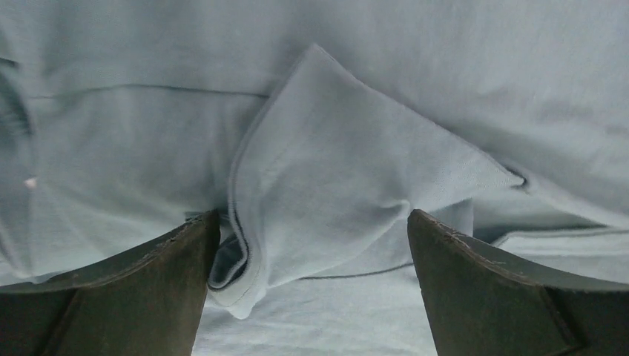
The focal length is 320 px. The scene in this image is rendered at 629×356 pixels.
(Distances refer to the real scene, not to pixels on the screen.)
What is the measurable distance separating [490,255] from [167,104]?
0.143 metres

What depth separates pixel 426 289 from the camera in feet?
0.413

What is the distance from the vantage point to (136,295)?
8.1cm

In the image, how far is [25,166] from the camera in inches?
5.49

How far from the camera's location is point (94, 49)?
0.448 ft

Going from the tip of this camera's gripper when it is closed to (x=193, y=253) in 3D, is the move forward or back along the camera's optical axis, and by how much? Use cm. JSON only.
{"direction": "back", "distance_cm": 3.2}

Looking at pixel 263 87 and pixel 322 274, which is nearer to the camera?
pixel 263 87

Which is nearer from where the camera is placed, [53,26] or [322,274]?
[53,26]

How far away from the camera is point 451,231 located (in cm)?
11.3

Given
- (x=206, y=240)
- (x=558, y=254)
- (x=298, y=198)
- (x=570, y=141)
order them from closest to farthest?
(x=206, y=240) < (x=298, y=198) < (x=570, y=141) < (x=558, y=254)

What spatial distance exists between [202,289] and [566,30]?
0.710 ft

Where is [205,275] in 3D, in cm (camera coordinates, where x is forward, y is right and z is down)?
(13.1, -4.6, 4.0)

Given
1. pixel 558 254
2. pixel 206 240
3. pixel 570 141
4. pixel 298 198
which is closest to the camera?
pixel 206 240

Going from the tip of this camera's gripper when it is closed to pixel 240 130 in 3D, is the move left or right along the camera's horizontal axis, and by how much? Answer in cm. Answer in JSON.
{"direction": "left", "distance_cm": 3.5}

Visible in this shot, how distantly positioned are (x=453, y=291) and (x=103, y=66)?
166 mm

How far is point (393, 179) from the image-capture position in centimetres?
15.8

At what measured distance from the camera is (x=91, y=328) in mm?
65

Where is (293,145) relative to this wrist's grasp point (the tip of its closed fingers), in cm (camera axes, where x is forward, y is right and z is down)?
(0.1, -0.9, -3.4)

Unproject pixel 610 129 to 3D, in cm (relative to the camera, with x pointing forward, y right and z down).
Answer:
(18.7, 17.4, -2.9)

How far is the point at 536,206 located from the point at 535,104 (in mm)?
65

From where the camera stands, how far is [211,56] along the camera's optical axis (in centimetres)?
14.5

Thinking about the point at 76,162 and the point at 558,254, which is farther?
the point at 558,254

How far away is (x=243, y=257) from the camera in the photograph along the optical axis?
15.2 centimetres

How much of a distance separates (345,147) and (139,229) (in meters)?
0.108

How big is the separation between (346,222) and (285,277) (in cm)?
4.4

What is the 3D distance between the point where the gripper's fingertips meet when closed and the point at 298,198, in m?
0.014

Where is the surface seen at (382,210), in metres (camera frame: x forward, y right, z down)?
(0.163, 0.033, 0.016)
